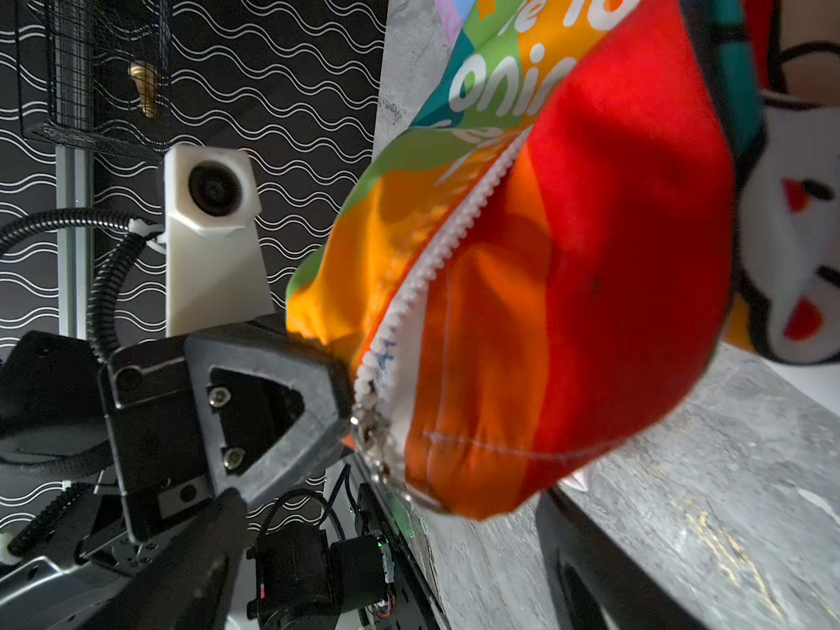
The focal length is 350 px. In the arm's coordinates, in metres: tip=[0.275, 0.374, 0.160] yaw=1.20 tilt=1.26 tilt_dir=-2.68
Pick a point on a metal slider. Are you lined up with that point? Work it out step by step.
Metal slider: pixel (368, 431)
Where the gripper would land, going straight down: (700, 461)
Gap right in the picture ≈ 0.008 m, ignoring height (the point only appears left of the landing spot because of the viewpoint)
Gap up in the picture ≈ 0.019 m
Picture right, in the arm's axes = (cos(yaw), sin(yaw)) = (cos(1.20), sin(1.20)) = (0.362, 0.932)
Picture up, in the arm's axes = (-sin(yaw), cos(yaw)) = (-0.932, 0.362)
Move = gap right × picture right + gap up × picture up = 0.008 × (0.362, 0.932) + 0.019 × (-0.932, 0.362) = (-0.015, 0.014) m
Goal = tip + move = (0.275, 0.374) + (-0.015, 0.014) = (0.260, 0.388) m
Distance to move = √((-0.015)² + 0.014²) = 0.021 m
Lined up (within 0.02 m)? 0.021 ≥ 0.02, so no
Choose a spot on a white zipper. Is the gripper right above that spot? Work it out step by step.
White zipper: pixel (450, 234)
Where the gripper would land, going straight down: (700, 461)
Gap right in the picture ≈ 0.030 m, ignoring height (the point only appears left of the landing spot because of the viewpoint)
Gap up in the picture ≈ 0.062 m
Picture right, in the arm's axes = (cos(yaw), sin(yaw)) = (cos(1.20), sin(1.20)) = (0.362, 0.932)
Picture up, in the arm's axes = (-sin(yaw), cos(yaw)) = (-0.932, 0.362)
Move = gap right × picture right + gap up × picture up = 0.030 × (0.362, 0.932) + 0.062 × (-0.932, 0.362) = (-0.047, 0.050) m
Goal = tip + move = (0.275, 0.374) + (-0.047, 0.050) = (0.228, 0.424) m
Distance to move = √((-0.047)² + 0.050²) = 0.069 m
Lined up (within 0.02 m)? 0.069 ≥ 0.02, so no
